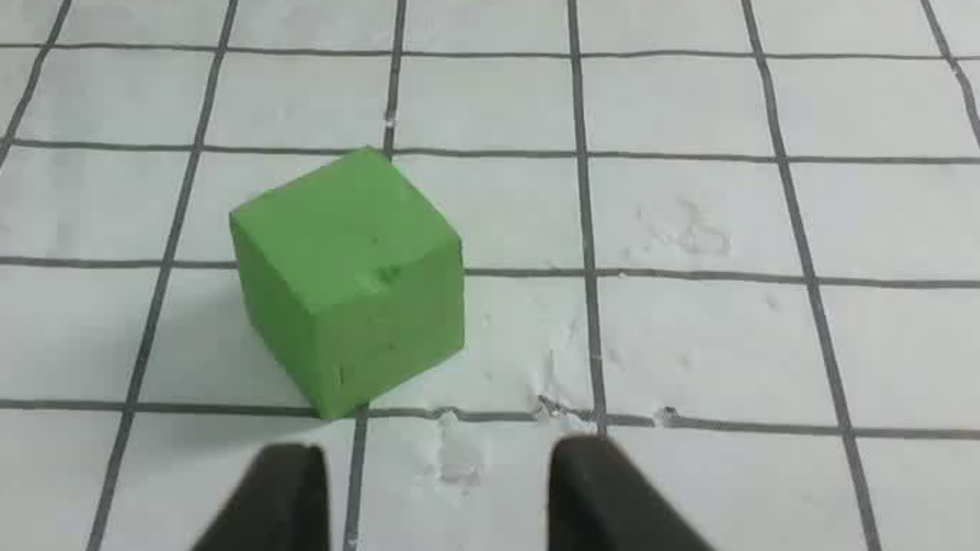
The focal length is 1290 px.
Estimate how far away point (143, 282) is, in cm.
27.6
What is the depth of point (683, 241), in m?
0.277
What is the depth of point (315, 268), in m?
0.231
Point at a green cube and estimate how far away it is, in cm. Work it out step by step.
Pixel: (345, 239)
Edges: (299, 179), (410, 377)
Span in the image = √((410 - 299)² + (377 - 179)²) = 227 px
Physical span ≈ 4.3 cm
Distance from the camera = focal length × physical span / span in the image = 1290 × 4.3 / 227 = 24.4 cm
